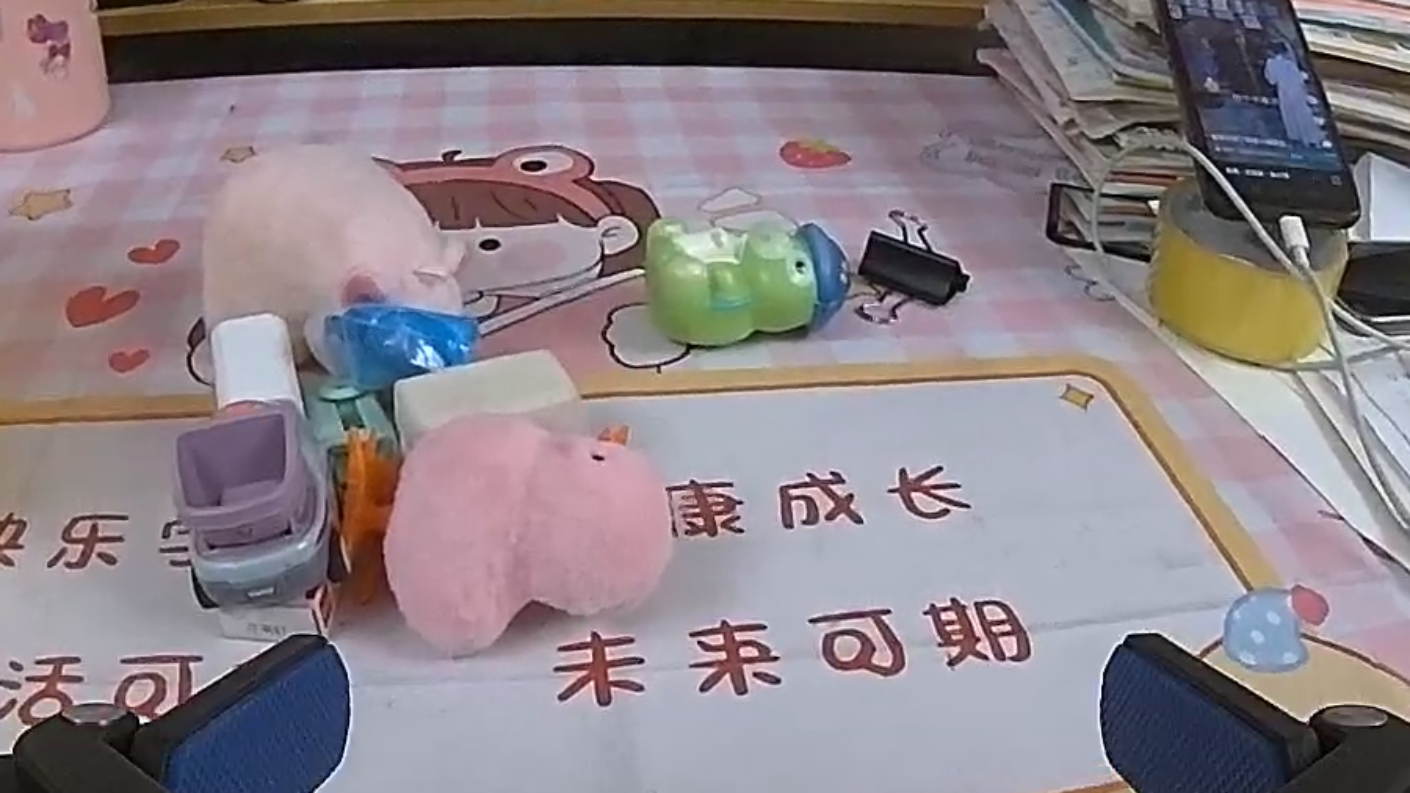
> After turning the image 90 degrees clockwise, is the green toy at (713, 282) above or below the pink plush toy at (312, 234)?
below
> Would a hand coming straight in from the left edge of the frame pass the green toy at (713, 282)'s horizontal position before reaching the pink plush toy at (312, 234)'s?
no
